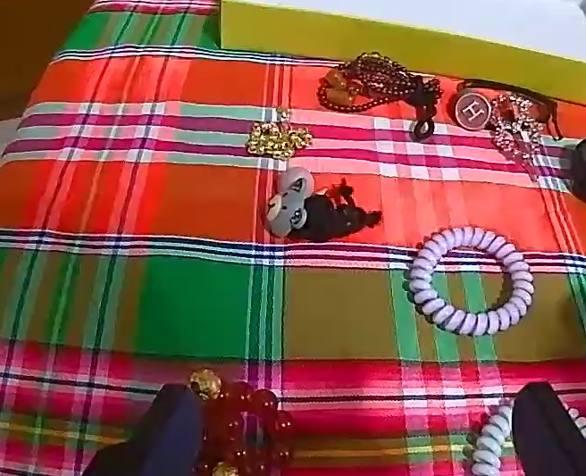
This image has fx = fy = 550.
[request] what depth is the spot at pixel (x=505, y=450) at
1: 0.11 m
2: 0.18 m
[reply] 2
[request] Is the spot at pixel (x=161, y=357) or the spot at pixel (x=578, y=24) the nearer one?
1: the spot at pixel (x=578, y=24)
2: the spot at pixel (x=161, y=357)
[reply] 2
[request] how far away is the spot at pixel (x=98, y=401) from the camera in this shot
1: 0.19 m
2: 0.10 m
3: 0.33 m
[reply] 1
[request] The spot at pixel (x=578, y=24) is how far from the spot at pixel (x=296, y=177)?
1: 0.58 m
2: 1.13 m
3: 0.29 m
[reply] 3
